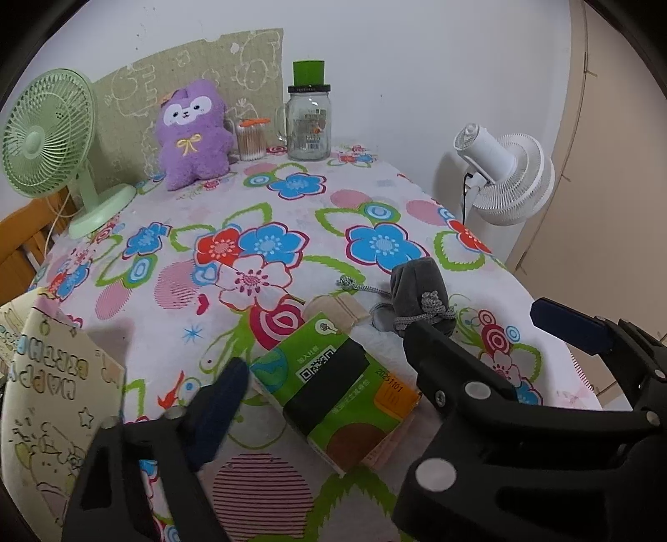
[request] Where along the depth axis is point column 203, row 116, counting from the camera in meters? Round it.
[reply] 0.32 meters
[request] Work out how far point column 204, row 95 is from the camera's viewpoint. Use meters. Round it.
[reply] 0.32 meters
[request] What depth would a depth sensor at the camera report for point column 313, row 216 in meters? Round it.
[reply] 0.28 meters
